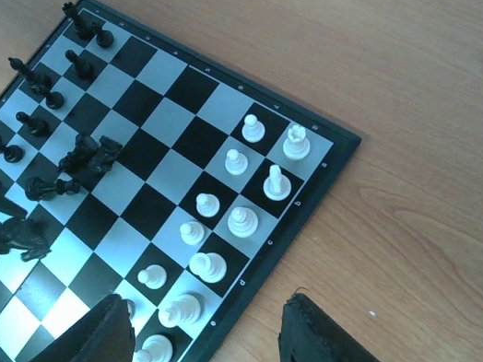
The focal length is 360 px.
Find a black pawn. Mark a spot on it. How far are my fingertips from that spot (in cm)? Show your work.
Where the fingertips would meet: at (205, 313), depth ≈ 9.5 cm
Black pawn: at (38, 126), depth ≈ 29.8 cm
Forward = object depth - fingertip depth = 29.8 - 9.5 = 20.3 cm
Right of the fingertips ≈ -13.6 cm
Down from the fingertips ≈ -8.3 cm
Distance = sqrt(forward^2 + right^2 + down^2) = sqrt(20.3^2 + (-13.6)^2 + (-8.3)^2) = 25.8 cm
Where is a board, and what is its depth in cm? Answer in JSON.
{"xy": [165, 100], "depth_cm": 28.4}
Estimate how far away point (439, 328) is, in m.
0.215
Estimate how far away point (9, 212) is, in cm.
20.9
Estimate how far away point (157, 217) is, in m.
0.258
